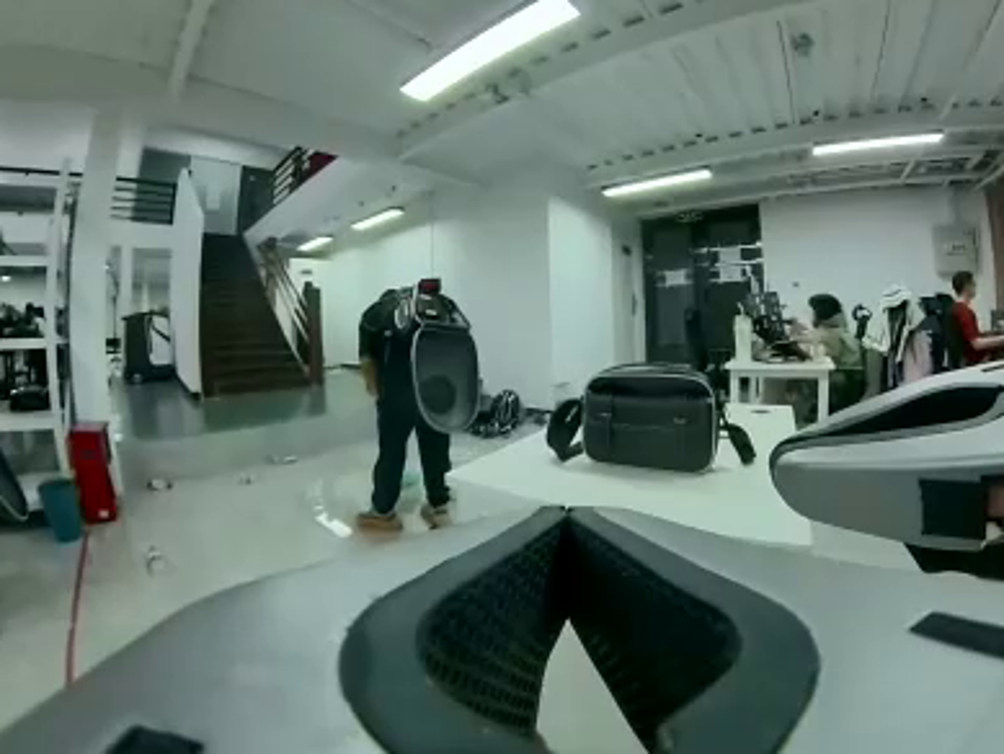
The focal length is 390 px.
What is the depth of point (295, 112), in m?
2.57
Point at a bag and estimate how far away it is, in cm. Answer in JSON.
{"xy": [649, 417], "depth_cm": 65.8}
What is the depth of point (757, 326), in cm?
210.4
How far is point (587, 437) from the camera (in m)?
0.72
